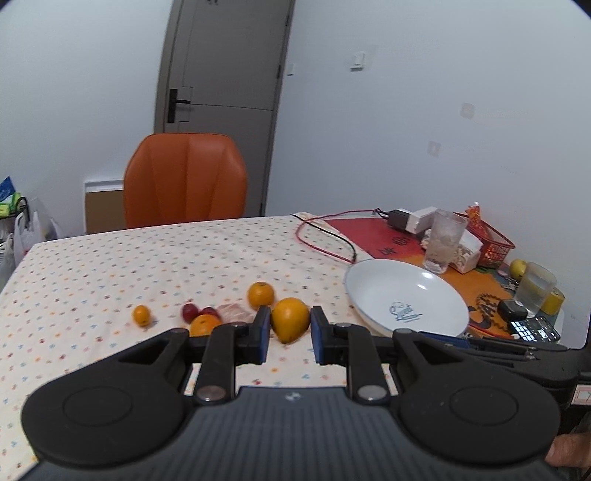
The camera is separated from pixel (233, 262) by 47.3 centimetres.
Pixel (260, 169) sits 209.5 centimetres from the camera.
Checking pixel (210, 365) against pixel (292, 81), the farther from the camera turns out to be pixel (292, 81).
Comparing how far pixel (419, 367) and pixel (409, 145) are from the camera, the nearer is pixel (419, 367).
In the real scene, pixel (292, 81) and pixel (260, 169) are separated by 73.0 centimetres, point to point.
